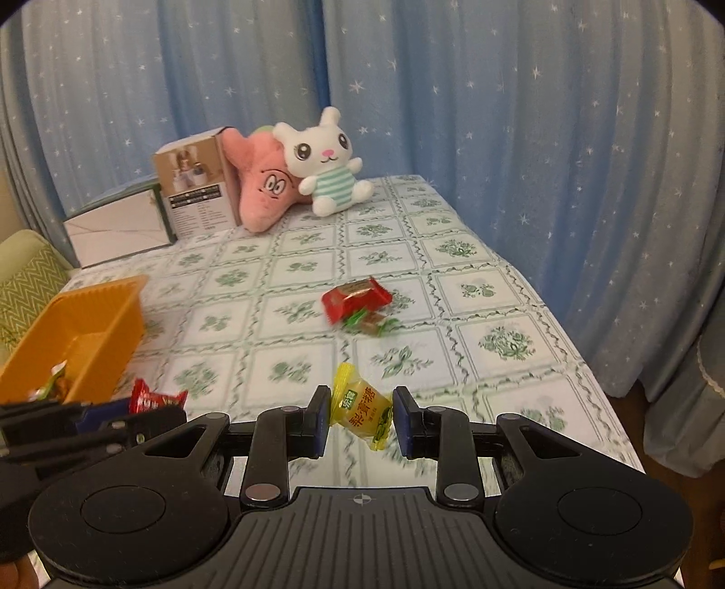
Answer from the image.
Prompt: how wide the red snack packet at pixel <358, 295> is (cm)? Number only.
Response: 3.1

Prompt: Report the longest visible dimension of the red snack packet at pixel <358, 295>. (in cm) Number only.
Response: 6.6

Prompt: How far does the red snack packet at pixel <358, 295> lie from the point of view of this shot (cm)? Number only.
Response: 34.3

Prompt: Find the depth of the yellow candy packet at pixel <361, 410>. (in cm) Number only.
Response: 13.8

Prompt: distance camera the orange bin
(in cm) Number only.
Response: 38.2

